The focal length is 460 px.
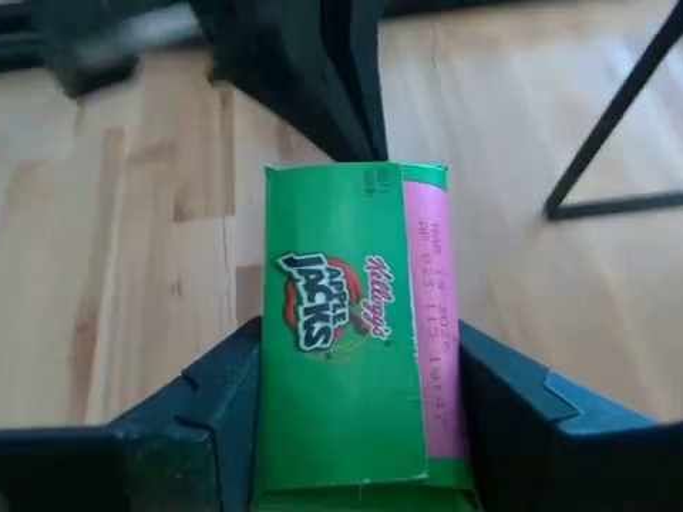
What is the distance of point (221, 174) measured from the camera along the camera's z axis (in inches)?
13.19

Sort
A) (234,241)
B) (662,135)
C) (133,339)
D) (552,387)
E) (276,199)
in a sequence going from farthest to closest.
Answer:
(662,135)
(234,241)
(133,339)
(276,199)
(552,387)

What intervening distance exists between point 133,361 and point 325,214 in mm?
230

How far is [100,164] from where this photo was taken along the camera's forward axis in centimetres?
34.3

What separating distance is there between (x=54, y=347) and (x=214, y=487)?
0.885 ft

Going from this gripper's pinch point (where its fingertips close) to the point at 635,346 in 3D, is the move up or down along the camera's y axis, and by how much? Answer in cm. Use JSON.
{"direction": "down", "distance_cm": 3.3}

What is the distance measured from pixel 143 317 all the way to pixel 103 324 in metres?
0.026

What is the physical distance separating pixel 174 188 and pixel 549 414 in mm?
314

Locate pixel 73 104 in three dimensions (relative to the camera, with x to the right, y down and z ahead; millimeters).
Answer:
(-227, -128, 374)

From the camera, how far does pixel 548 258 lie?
297mm

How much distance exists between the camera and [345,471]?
0.074 meters

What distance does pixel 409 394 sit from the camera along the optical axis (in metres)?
0.079

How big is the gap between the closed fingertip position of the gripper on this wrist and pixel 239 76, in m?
0.130

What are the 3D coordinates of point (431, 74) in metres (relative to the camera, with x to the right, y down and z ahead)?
(0.072, -0.146, 0.375)

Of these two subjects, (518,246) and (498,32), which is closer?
(518,246)

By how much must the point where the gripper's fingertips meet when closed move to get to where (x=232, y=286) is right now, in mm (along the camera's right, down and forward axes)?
(-74, 1, 183)

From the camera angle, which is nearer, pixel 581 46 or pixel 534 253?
pixel 534 253

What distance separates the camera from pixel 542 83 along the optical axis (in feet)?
1.203

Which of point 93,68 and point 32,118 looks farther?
point 32,118

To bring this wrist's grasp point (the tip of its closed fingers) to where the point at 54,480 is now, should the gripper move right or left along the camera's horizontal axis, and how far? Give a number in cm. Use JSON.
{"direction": "left", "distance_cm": 2.6}

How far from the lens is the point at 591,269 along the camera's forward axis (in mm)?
293

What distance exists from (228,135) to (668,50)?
0.889 feet

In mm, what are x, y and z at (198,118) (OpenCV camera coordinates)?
(-115, -110, 361)

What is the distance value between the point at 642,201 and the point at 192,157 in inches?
12.38

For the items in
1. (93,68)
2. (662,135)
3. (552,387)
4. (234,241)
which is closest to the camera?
(552,387)

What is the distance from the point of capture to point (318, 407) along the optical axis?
3.05 inches

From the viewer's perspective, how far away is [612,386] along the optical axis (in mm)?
260
